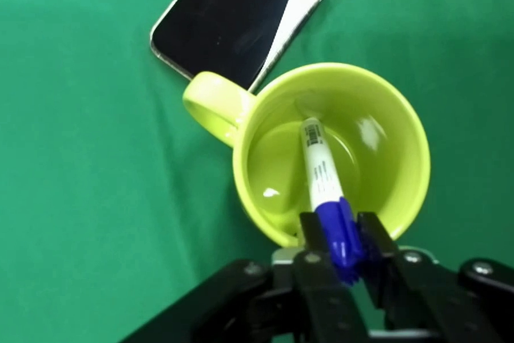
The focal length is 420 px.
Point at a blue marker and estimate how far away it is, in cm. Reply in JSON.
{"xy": [330, 205], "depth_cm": 17.3}
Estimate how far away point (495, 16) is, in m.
0.29
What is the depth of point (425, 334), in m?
0.10
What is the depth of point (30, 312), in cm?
25.7
